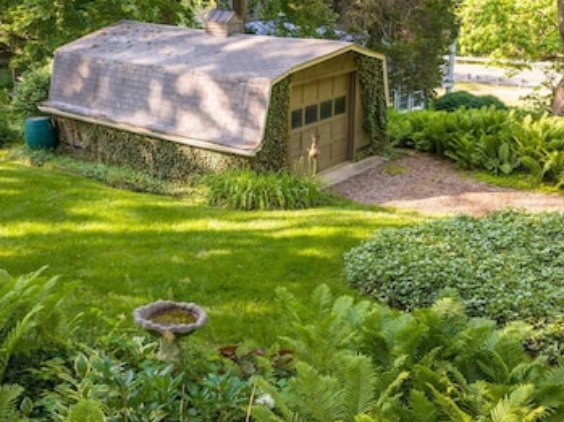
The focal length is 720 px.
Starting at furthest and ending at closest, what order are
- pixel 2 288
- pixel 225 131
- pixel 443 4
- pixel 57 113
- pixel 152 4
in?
pixel 443 4 > pixel 152 4 > pixel 57 113 > pixel 225 131 > pixel 2 288

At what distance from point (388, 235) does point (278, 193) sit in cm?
346

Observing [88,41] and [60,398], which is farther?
[88,41]

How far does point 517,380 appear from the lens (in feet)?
16.4

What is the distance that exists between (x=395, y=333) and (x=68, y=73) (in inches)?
558

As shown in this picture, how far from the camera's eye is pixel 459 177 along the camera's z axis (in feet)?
54.4

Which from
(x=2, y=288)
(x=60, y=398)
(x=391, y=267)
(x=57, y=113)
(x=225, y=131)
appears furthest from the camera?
(x=57, y=113)

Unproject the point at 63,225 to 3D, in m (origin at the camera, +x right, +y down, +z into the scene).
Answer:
(-3.51, 0.23, 11.47)

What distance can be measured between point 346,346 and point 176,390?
1.45 metres

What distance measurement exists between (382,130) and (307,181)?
4292mm

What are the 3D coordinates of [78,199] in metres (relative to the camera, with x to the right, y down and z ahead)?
(-3.73, -0.21, 13.05)

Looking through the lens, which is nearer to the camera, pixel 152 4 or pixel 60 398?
pixel 60 398

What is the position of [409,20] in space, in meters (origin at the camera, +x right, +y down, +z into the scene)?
(4.55, -6.80, 25.49)

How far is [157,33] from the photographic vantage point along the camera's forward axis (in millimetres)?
17682

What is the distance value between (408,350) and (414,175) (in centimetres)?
1184

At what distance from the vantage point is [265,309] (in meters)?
8.40

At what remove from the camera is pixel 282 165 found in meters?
14.8

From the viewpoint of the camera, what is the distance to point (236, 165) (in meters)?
14.5

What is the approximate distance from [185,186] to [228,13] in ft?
15.5

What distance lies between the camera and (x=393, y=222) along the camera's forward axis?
11.9m

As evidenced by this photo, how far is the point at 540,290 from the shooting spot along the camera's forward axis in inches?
329

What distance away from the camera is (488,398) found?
443 cm

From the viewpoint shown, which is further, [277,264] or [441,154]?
[441,154]
